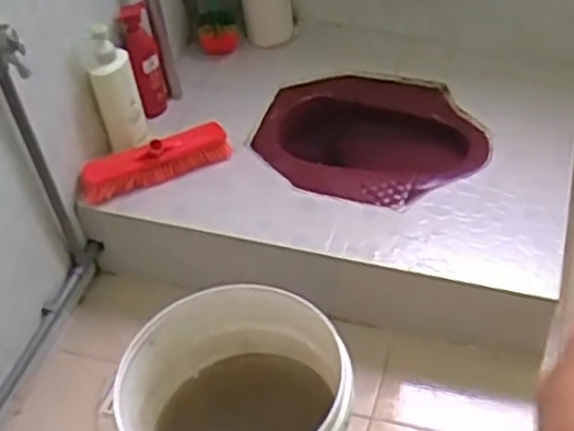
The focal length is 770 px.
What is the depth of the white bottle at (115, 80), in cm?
141.4
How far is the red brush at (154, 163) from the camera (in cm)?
144.7
